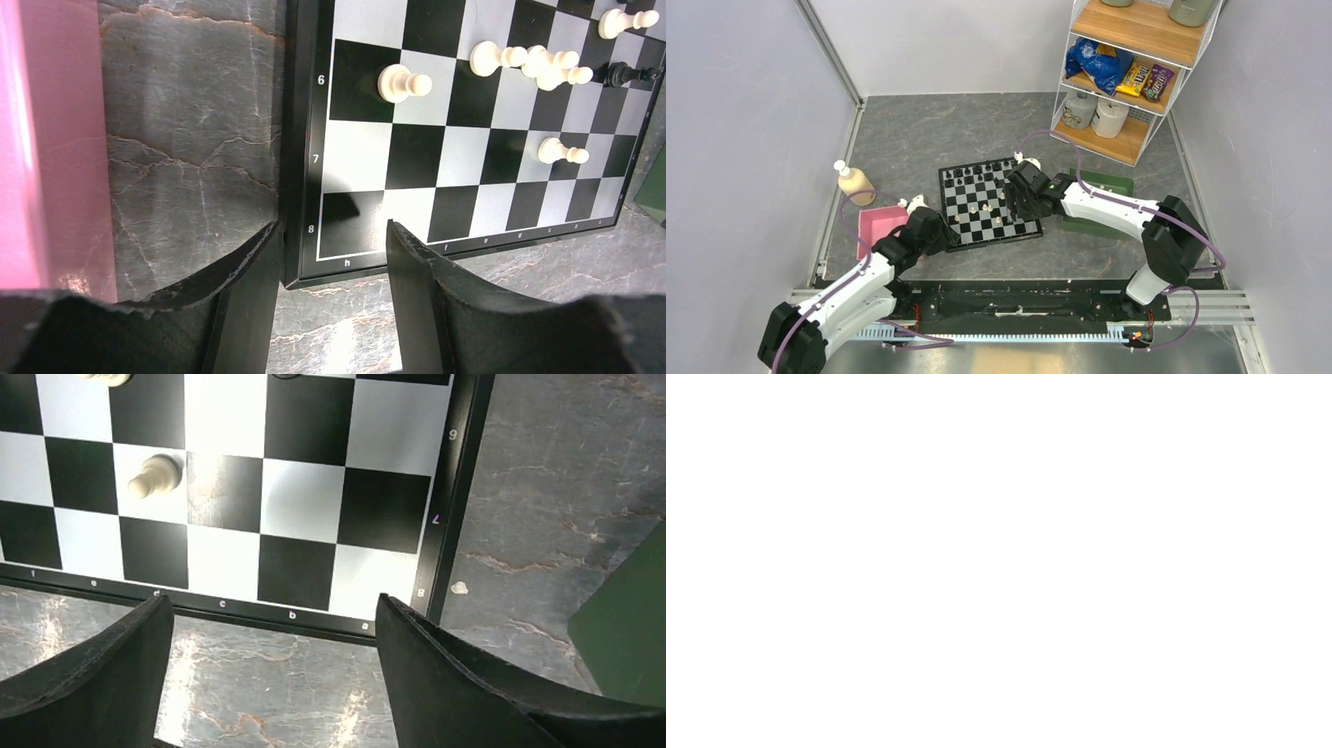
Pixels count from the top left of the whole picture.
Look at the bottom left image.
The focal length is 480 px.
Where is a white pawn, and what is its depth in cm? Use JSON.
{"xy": [153, 478], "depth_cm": 18.9}
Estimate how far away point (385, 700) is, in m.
0.24
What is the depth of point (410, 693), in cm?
11.0
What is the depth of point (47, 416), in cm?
19.6
